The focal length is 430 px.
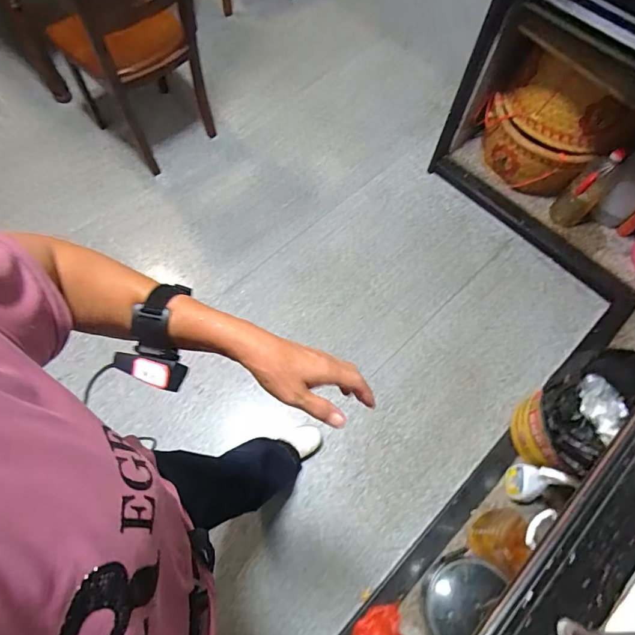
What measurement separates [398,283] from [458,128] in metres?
0.686

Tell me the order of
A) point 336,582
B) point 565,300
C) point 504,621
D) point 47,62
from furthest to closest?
1. point 47,62
2. point 565,300
3. point 336,582
4. point 504,621

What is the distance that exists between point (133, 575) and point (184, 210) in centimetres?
167.0

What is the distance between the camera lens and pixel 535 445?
1214 millimetres

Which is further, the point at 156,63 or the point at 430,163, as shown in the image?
the point at 430,163

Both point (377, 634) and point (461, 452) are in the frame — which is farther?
point (461, 452)

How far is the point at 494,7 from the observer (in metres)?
1.316

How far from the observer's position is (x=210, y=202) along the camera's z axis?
5.857 ft

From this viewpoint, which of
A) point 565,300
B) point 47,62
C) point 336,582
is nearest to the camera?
point 336,582

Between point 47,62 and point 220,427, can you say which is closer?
point 220,427

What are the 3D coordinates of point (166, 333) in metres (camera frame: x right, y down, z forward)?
(-0.148, 0.015, 0.423)

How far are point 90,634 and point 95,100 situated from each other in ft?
7.202

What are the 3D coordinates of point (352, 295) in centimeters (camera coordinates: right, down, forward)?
(13.0, -8.0, 160.2)

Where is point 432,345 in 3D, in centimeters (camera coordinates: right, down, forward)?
(40.7, 10.0, 154.3)

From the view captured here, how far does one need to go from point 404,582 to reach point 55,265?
1.206m

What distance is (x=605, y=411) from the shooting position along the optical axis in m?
1.124

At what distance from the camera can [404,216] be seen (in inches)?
69.17

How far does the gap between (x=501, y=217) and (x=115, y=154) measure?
1.641 meters

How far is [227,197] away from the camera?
1.800 meters

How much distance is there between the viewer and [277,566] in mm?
1246

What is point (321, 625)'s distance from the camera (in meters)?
1.157

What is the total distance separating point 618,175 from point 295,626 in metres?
1.696

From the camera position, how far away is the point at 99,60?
1493 millimetres
